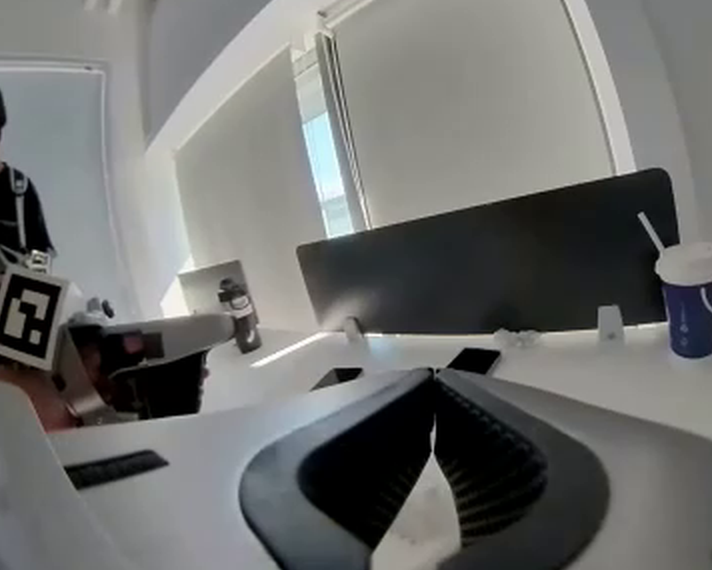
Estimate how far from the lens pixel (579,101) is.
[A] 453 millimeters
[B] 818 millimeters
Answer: [A]
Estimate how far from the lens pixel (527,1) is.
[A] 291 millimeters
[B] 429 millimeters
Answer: [B]
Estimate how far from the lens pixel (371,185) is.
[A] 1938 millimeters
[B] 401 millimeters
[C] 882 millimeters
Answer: [C]
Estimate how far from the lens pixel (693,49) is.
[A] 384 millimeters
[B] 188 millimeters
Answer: [B]
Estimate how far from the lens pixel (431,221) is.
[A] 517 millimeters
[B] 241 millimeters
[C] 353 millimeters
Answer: [A]
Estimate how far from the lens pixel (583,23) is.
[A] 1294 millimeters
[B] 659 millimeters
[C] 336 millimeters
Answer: [C]
